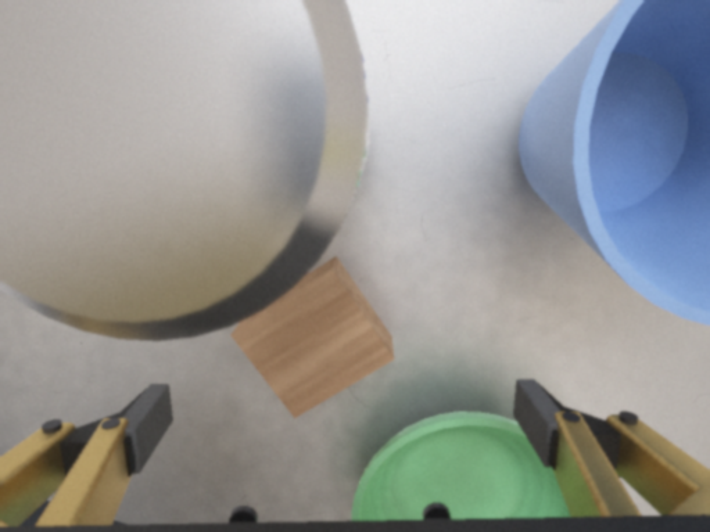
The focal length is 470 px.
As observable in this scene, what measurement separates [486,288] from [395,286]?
0.118 feet

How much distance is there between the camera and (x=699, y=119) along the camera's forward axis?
0.533ft

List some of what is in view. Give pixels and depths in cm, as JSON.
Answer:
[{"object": "bowl", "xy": [458, 473], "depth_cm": 20.6}, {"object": "cup", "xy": [633, 147], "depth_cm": 17.0}, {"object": "can", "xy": [174, 157], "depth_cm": 4.8}, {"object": "block", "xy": [315, 338], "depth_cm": 17.3}]

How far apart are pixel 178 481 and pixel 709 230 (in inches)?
9.04

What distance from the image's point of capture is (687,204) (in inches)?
6.20

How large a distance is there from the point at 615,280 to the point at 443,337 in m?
0.071

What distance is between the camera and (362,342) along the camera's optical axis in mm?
173

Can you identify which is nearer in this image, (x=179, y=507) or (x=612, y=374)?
(x=612, y=374)

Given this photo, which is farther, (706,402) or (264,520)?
(264,520)

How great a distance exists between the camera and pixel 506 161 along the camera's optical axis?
0.177 metres

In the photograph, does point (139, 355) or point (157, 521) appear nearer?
point (139, 355)

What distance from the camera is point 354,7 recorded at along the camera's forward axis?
0.165 m

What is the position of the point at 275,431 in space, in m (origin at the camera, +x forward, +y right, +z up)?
(0.208, -0.035, -0.073)

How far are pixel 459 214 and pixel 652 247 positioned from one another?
0.065m

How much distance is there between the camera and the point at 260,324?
172 mm

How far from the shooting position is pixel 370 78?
0.171 meters

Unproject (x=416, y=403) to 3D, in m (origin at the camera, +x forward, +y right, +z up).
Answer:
(0.203, 0.026, -0.059)

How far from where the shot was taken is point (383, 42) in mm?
168
